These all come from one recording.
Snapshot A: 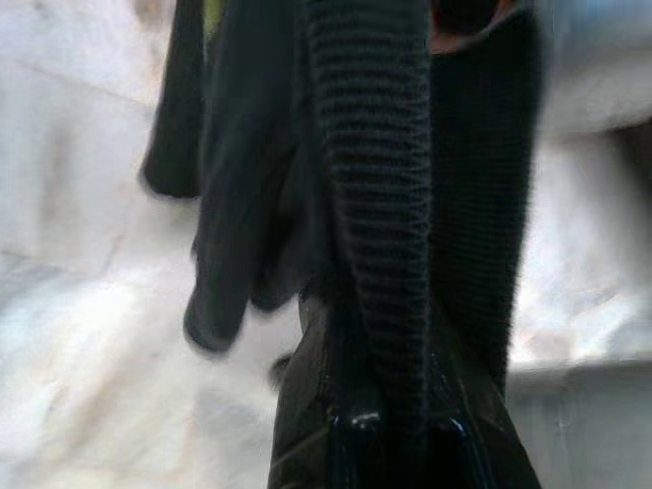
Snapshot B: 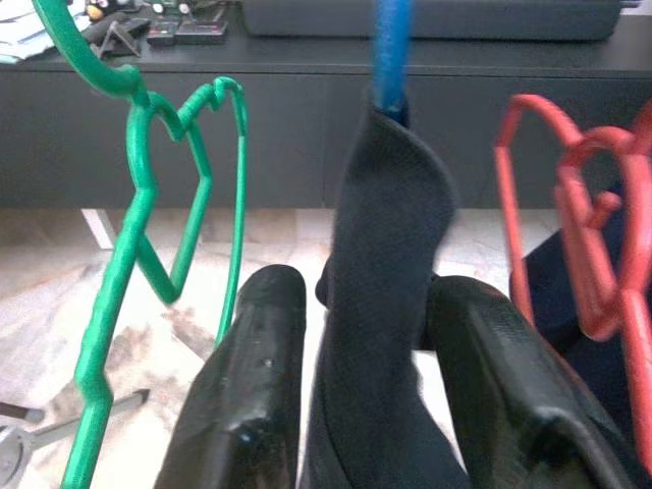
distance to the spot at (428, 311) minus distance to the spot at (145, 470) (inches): -25
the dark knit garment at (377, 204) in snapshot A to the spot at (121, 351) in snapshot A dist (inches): 26
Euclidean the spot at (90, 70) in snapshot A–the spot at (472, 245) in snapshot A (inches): 33
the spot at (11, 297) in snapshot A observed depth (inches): 24
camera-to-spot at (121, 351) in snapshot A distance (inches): 24
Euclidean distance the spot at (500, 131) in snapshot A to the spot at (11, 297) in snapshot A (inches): 29
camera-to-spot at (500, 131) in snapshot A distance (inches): 3
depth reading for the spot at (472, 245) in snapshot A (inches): 3
